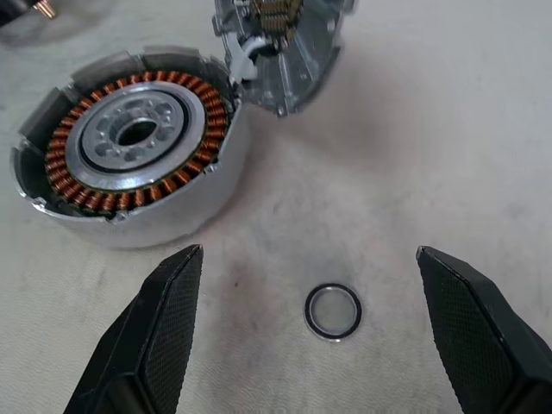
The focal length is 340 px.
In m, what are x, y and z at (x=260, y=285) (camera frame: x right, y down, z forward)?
(-0.004, 0.029, 0.123)

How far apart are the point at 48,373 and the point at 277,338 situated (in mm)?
79

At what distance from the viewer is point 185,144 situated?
5.06 inches

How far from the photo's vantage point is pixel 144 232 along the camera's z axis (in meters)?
0.120

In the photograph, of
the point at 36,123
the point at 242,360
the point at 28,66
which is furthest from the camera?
the point at 28,66

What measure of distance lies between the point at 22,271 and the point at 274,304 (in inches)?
4.09

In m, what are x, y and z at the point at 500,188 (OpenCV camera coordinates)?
(0.089, -0.007, 0.131)

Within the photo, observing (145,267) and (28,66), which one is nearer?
(145,267)

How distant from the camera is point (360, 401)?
0.101 m

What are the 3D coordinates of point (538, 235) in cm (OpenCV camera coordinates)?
(9.6, 1.1, 12.0)

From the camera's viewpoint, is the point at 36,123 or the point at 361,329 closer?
the point at 361,329

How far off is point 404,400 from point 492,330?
0.047 m

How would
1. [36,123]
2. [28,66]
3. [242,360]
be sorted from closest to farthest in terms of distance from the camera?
[242,360] < [36,123] < [28,66]

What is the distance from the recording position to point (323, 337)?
111 millimetres

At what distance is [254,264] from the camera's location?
0.127 m

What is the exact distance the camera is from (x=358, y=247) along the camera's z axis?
12.6 cm

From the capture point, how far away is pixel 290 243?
130 millimetres

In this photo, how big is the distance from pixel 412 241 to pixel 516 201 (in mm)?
44

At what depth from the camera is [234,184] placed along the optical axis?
5.38 inches

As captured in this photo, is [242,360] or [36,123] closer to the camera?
[242,360]

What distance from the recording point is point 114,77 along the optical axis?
0.159 meters

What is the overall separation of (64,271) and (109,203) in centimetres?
4.0

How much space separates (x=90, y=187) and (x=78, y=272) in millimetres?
35
